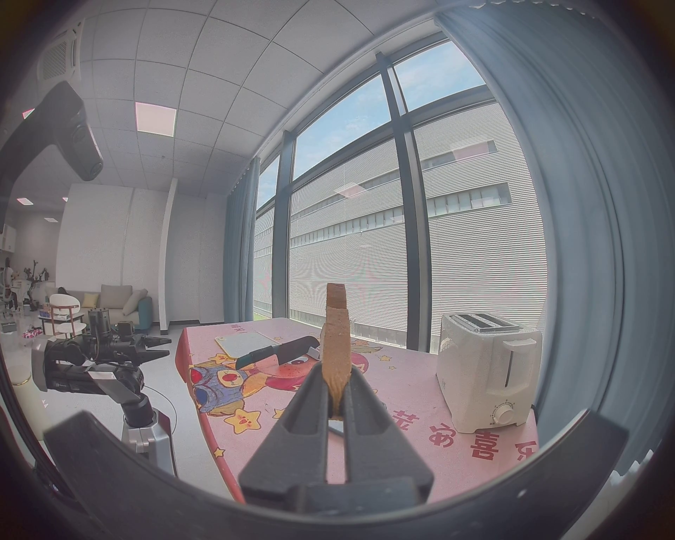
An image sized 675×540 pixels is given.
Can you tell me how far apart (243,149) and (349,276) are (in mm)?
2519

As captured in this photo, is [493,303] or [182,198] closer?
[493,303]

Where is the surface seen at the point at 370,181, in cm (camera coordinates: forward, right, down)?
(117.4, 22.9, -60.3)

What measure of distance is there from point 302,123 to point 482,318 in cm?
255.5

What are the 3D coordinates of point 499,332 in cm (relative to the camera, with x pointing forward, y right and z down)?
(20.8, 24.3, 9.5)

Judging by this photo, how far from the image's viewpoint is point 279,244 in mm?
1895

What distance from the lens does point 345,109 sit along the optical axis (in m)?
1.404

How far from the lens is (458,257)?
31.11 inches

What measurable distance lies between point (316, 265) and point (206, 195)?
3559mm

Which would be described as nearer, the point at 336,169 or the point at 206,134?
the point at 336,169

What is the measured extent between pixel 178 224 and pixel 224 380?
13.379ft

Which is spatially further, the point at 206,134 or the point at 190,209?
the point at 190,209

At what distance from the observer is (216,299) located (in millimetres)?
3338

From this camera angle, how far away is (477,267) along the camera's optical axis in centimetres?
72.2

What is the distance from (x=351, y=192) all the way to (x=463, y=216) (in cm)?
80.4

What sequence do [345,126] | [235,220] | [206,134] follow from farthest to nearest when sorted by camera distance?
1. [235,220]
2. [206,134]
3. [345,126]

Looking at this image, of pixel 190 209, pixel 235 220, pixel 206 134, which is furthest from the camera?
pixel 190 209

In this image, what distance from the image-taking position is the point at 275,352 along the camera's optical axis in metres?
0.454

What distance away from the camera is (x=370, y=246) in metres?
1.164

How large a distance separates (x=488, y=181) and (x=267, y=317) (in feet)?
7.924

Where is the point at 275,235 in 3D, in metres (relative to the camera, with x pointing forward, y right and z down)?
(1.866, -0.658, -0.358)

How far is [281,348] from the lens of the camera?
0.469 metres

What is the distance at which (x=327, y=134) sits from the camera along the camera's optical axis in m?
1.577
